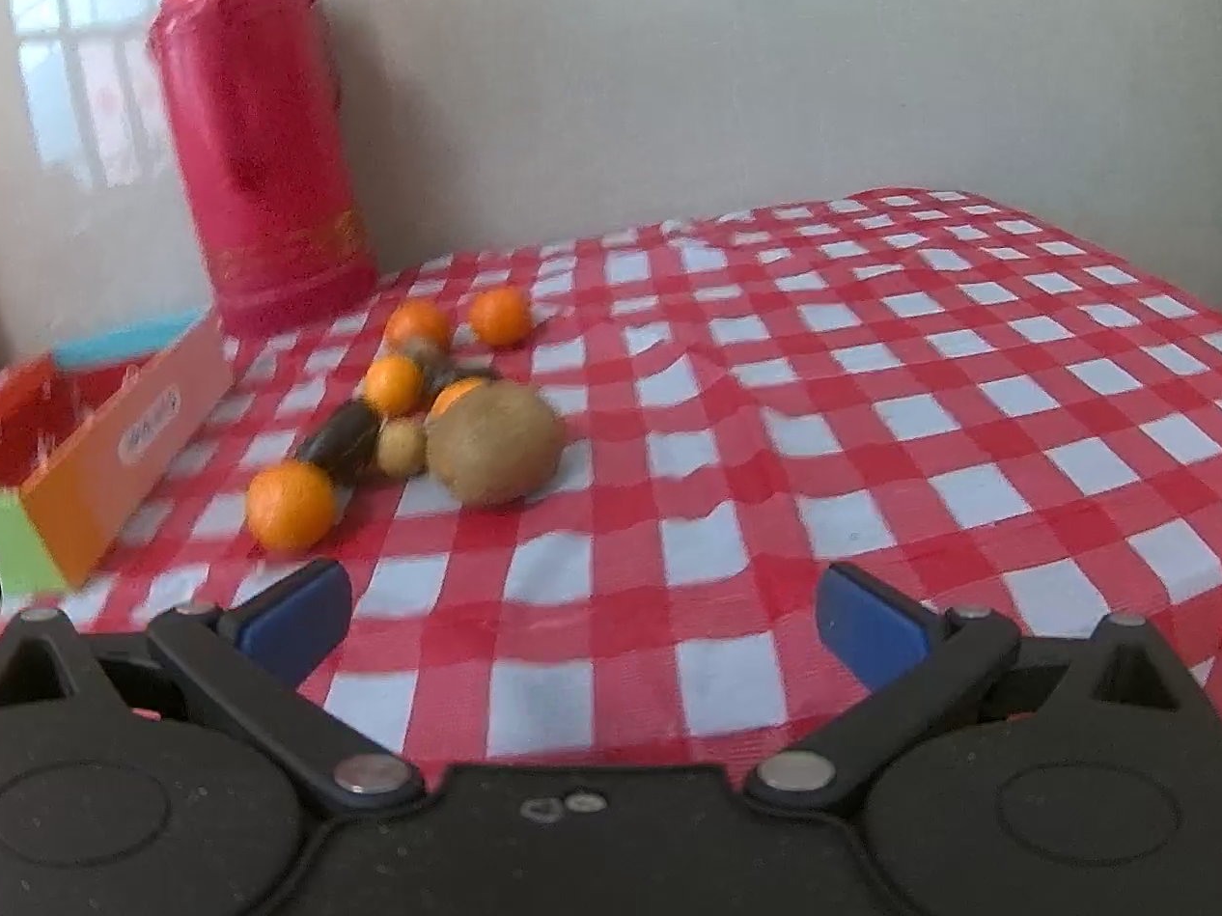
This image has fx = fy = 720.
Seen from the camera, the kiwi at (495, 445) lies at a depth of 0.276m.
The kiwi at (495, 445) is roughly 0.053m across.
